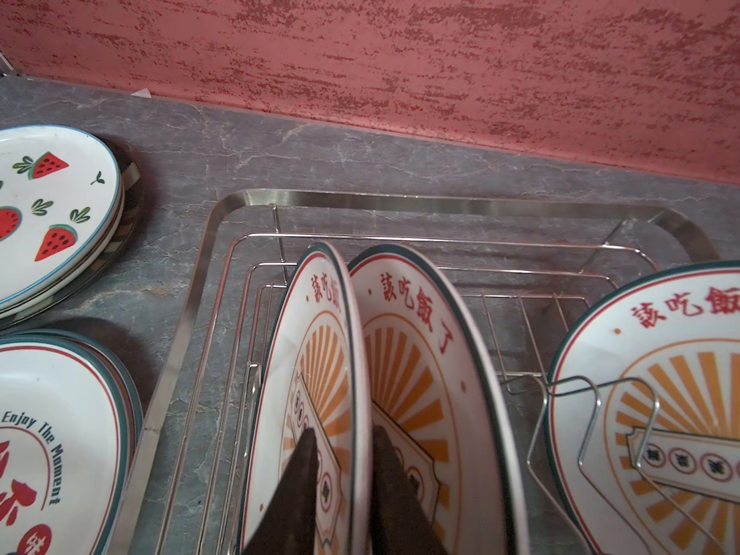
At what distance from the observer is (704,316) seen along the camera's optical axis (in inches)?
7.62

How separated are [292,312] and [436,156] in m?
0.28

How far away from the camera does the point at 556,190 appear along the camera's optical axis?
38.2 centimetres

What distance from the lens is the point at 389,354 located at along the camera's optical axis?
13.8 centimetres

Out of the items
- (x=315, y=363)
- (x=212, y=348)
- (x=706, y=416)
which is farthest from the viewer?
(x=212, y=348)

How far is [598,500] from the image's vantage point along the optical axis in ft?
0.68

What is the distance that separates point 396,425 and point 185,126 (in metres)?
0.42

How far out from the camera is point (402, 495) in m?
0.07

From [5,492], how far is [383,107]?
47.7 centimetres

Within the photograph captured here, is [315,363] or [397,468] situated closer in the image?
[397,468]

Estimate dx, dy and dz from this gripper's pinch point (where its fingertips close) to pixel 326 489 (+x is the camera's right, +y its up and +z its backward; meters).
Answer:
(-0.005, -0.023, -0.018)

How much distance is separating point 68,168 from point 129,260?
114 mm

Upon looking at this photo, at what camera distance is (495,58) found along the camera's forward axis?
0.34 m

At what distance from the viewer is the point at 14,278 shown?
8.91 inches

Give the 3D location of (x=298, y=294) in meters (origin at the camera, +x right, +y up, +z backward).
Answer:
(-0.044, -0.009, -0.186)

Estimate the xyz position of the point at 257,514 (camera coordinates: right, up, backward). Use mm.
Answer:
(-62, -122, -169)

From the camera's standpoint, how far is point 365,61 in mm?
358

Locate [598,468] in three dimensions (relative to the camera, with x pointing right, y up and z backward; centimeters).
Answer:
(14.0, -11.1, -21.2)

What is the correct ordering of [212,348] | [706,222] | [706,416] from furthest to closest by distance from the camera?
1. [706,222]
2. [212,348]
3. [706,416]

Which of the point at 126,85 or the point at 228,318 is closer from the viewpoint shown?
the point at 228,318

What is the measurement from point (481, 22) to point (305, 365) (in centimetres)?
35.1

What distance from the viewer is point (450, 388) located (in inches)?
4.01

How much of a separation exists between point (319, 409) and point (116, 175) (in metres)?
0.29

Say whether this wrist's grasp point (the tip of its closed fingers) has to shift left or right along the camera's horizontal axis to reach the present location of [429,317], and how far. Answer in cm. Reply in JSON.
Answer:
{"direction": "right", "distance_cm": 3.2}

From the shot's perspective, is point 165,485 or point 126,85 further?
point 126,85

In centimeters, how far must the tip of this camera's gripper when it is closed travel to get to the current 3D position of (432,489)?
3.7

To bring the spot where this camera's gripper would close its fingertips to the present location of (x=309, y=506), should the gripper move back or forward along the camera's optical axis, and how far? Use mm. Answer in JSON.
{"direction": "back", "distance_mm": 20}
